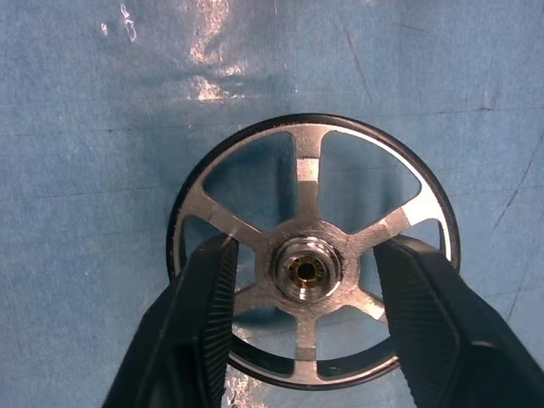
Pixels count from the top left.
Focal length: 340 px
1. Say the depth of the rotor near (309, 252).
9.3 cm, roughly.
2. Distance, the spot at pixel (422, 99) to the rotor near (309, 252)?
Around 7.8 cm.
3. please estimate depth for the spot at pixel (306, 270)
That's 9.6 cm.
